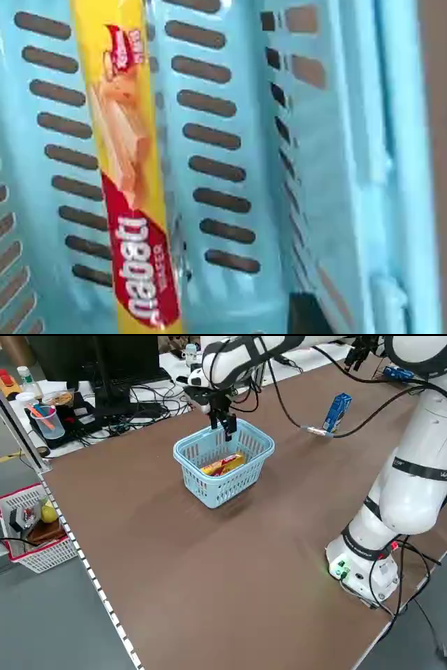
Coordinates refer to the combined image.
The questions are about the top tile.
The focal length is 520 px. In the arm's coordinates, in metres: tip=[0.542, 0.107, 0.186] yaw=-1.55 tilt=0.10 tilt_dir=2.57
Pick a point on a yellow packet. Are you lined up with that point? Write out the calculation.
Yellow packet: pixel (130, 221)
Going straight down, the gripper lands at: (170, 199)
Offset right in the picture ≈ -0.018 m
Offset up in the picture ≈ -0.008 m
Picture right, in the arm's axes = (cos(yaw), sin(yaw)) = (cos(-1.55), sin(-1.55)) = (0.021, -1.000)
Picture up, in the arm's axes = (-sin(yaw), cos(yaw)) = (1.000, 0.021)
Move = offset right × picture right + offset up × picture up = -0.018 × (0.021, -1.000) + (-0.008) × (1.000, 0.021) = (-0.008, 0.018) m
Goal = tip + move = (0.542, 0.107) + (-0.008, 0.018) = (0.534, 0.125) m
Distance to move = √((-0.008)² + 0.018²) = 0.01970 m
Lined up (within 0.02 m)? 0.01970 < 0.02, so yes
